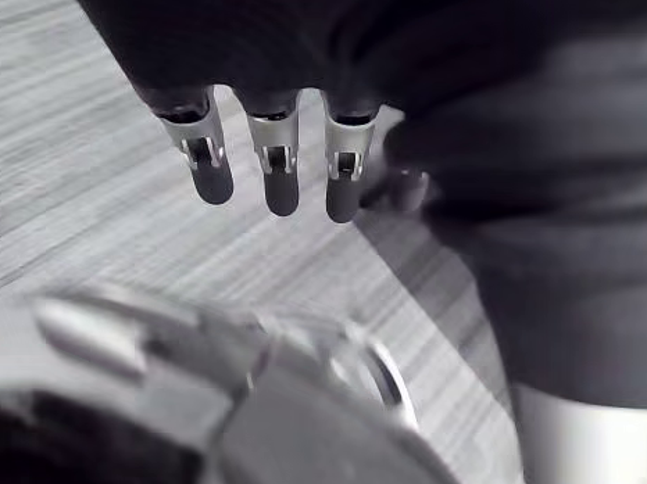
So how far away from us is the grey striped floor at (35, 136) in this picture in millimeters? 560 millimetres
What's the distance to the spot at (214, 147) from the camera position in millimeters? 170 millimetres
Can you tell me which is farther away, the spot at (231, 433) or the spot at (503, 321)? the spot at (231, 433)
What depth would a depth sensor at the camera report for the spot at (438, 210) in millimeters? 103 millimetres
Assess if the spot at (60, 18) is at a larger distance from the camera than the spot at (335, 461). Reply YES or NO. YES
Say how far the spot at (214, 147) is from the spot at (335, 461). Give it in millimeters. 149 millimetres
